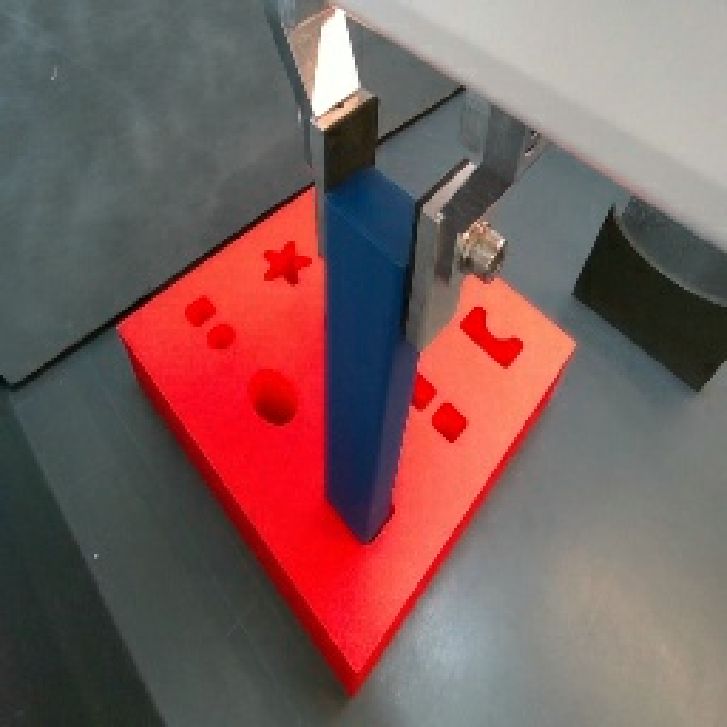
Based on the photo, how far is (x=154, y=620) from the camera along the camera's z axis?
259mm

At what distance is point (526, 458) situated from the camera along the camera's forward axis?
326 millimetres

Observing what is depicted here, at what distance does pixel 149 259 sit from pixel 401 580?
0.939ft

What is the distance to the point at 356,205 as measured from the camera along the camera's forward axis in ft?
0.442

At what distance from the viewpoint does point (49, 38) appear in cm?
32.9

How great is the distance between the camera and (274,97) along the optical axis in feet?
1.417

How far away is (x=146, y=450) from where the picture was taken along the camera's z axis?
31.0 centimetres

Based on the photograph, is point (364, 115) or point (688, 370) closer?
point (364, 115)

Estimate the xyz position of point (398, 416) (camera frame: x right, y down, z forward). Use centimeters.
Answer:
(1.7, 1.5, 17.7)

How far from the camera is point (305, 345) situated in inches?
11.80

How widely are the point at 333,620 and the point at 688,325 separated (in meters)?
0.328

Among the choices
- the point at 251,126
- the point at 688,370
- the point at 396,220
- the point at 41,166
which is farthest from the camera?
the point at 251,126

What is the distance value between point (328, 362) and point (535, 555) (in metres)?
0.196

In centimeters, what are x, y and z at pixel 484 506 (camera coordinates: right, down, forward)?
(8.9, 7.2, 30.6)

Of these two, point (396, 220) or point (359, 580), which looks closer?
point (396, 220)

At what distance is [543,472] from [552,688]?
10.8cm

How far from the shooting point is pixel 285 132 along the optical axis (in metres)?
0.439

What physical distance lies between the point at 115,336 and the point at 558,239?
0.419 metres

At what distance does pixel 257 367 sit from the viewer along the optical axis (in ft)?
0.945

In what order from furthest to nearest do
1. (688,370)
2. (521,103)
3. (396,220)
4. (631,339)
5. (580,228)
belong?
(580,228), (631,339), (688,370), (396,220), (521,103)

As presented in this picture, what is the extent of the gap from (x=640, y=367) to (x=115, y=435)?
1.376 ft

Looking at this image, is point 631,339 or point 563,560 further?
point 631,339

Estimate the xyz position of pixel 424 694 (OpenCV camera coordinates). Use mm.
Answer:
(39, 138, 249)
